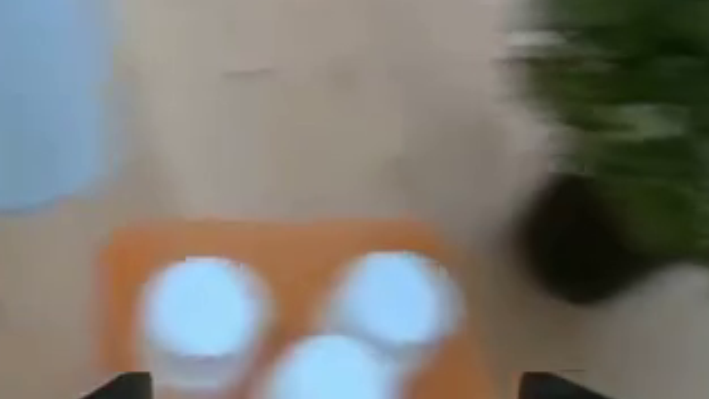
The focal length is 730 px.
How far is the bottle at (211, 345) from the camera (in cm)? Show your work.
Actual size ≈ 3.8 cm
Edge pixels: (141, 345), (261, 345)
Size in the image = 261 − 141 = 120 px
Depth = focal length × actual size / size in the image = 730 × 3.8 / 120 = 23.1 cm
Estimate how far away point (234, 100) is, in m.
0.366
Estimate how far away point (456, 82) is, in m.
0.406
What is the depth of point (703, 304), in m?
0.366
